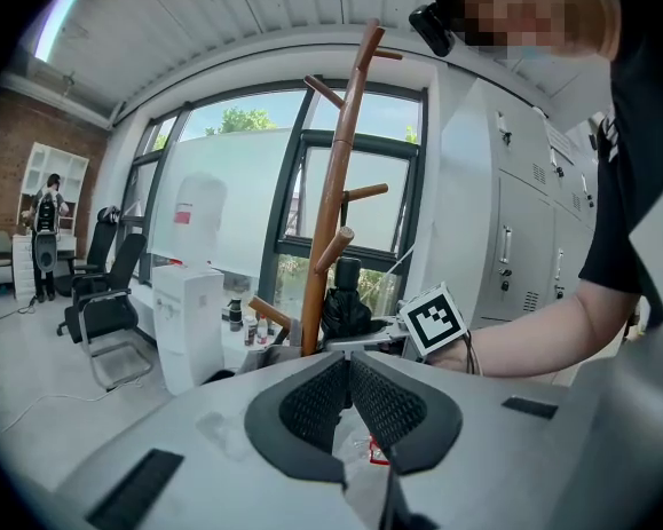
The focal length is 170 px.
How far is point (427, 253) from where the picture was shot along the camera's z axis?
2.585ft

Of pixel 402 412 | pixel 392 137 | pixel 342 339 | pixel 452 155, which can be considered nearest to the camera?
pixel 402 412

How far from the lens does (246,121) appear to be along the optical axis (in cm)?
128.3

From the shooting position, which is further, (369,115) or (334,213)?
(369,115)

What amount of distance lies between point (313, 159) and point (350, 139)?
1.183 metres

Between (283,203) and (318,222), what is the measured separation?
3.319 ft

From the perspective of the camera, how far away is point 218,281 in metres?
0.865

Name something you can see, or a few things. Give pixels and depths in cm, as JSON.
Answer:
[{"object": "stand", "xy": [334, 194], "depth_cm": 24.5}]

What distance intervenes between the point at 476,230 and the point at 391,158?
100.1 cm

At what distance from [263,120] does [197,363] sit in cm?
189.9

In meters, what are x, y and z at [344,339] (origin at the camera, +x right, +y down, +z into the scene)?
(0.017, 0.108, 0.237)

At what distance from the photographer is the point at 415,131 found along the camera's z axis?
3.561 feet

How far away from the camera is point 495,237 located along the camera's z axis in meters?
0.358

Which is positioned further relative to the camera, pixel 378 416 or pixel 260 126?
pixel 260 126

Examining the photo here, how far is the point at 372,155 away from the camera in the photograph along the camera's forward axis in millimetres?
1153

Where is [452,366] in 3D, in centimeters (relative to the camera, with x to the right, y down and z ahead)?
(17.1, 14.6, 19.1)

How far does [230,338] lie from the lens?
104.7cm

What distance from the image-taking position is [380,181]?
3.832 feet
